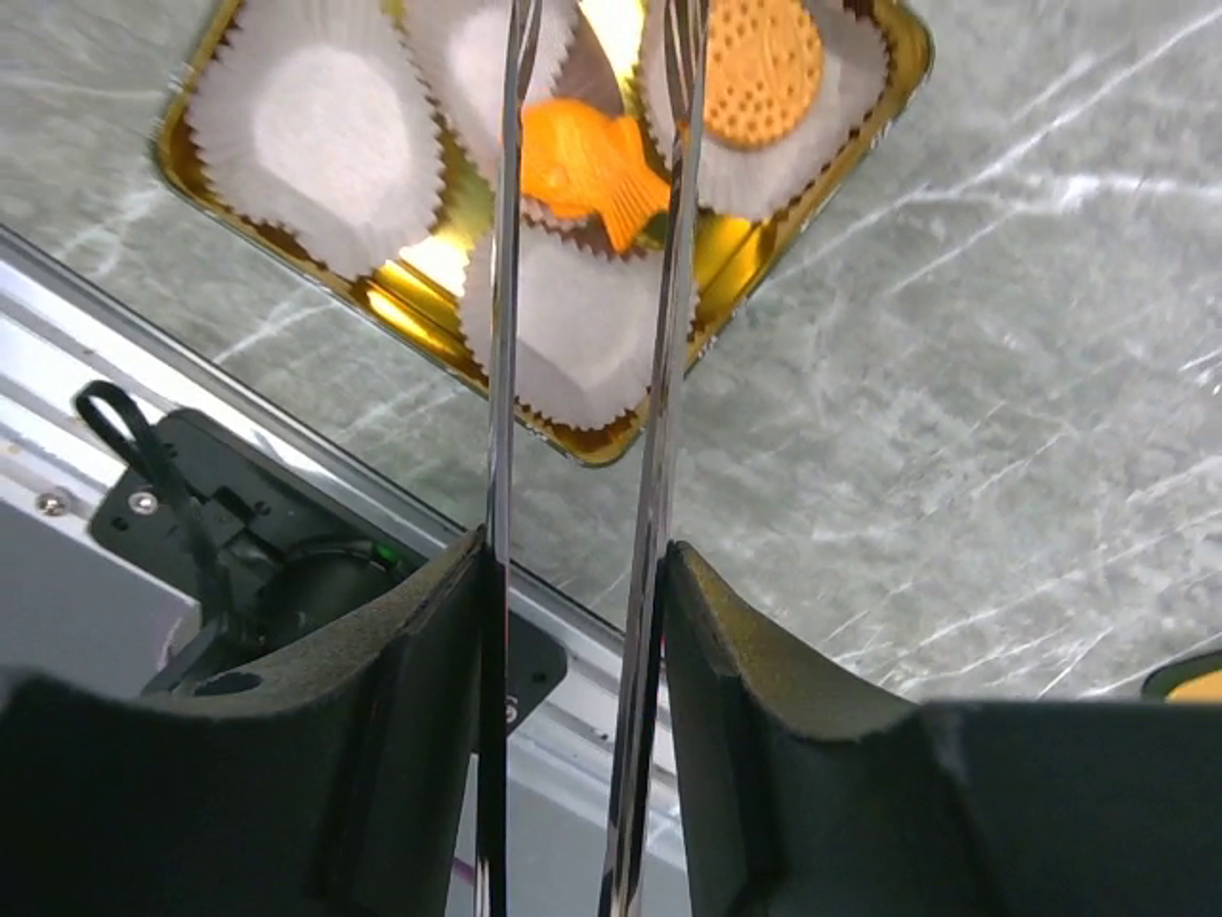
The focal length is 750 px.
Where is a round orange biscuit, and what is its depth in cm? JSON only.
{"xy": [766, 48], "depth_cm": 24.4}
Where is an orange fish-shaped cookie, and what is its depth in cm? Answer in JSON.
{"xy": [583, 157], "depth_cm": 23.6}
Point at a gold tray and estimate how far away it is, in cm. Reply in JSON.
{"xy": [409, 297], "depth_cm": 25.8}
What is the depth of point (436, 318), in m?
0.262
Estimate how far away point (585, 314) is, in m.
0.289
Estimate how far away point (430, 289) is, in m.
0.264
